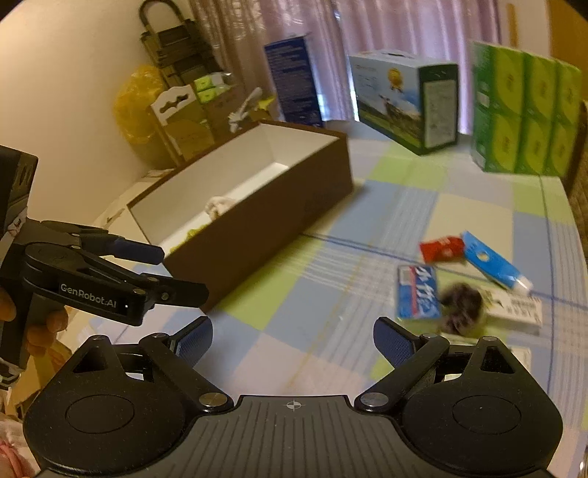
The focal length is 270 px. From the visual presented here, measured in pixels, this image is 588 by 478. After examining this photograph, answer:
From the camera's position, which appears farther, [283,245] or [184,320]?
[283,245]

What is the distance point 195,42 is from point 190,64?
20.8 cm

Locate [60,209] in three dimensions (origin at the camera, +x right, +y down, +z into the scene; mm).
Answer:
(-1390, -268, 1186)

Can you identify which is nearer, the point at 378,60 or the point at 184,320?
the point at 184,320

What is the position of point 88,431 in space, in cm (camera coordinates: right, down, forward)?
(-4.3, 3.7, 3.6)

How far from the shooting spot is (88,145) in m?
1.21

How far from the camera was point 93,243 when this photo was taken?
0.19 m

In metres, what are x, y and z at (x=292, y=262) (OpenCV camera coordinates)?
(-0.001, 0.012, 0.415)

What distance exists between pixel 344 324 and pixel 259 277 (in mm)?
149

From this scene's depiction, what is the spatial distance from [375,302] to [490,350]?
10.54 inches

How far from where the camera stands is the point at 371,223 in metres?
0.43

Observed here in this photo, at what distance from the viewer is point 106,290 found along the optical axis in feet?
0.38

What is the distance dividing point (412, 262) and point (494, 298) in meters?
0.13

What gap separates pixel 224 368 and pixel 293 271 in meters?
0.17

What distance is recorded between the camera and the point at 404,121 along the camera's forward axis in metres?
0.52

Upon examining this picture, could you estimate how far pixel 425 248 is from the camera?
0.36 metres

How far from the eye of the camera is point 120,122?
128.6cm

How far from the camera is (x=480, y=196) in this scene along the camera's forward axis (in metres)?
0.41

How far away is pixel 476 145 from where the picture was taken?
0.45 metres

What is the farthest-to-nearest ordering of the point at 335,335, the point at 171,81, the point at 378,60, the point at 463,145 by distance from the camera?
the point at 171,81
the point at 463,145
the point at 378,60
the point at 335,335

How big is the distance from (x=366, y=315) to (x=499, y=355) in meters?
0.26

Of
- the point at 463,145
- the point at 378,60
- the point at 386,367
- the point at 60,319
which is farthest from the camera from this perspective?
the point at 463,145

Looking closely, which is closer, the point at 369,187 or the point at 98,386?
the point at 98,386
